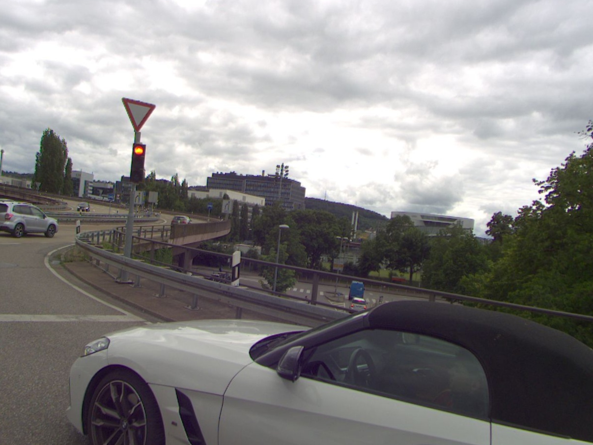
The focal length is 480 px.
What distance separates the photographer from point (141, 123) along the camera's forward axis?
1180 centimetres

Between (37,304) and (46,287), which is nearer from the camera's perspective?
(37,304)

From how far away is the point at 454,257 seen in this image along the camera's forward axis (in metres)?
54.0

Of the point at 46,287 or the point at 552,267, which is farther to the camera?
the point at 552,267

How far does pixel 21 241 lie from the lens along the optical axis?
21.5 metres

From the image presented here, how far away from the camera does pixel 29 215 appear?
23.9 meters

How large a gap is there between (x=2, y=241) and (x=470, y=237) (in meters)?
46.0

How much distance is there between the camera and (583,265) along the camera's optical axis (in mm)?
14521

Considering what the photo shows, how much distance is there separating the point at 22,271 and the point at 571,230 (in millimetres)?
15633

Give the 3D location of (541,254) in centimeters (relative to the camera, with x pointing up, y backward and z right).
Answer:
(-118, -1861, 906)

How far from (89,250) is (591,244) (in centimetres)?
1499

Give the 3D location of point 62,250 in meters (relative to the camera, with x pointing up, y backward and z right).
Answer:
(-1.14, -19.91, -9.91)

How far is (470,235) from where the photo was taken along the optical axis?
54.2 m

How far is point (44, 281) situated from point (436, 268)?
55304mm

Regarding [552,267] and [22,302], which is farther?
[552,267]

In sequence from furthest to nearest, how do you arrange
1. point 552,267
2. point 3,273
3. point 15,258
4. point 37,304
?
1. point 552,267
2. point 15,258
3. point 3,273
4. point 37,304

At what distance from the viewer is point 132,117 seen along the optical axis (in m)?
11.7

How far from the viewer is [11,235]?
2241cm

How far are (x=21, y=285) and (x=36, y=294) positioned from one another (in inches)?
48.9

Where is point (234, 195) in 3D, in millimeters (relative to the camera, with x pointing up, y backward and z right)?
(3172, -60333, -7859)

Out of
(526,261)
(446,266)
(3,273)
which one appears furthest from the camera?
(446,266)

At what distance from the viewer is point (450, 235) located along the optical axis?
6435 cm

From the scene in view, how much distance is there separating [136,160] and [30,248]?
10539mm
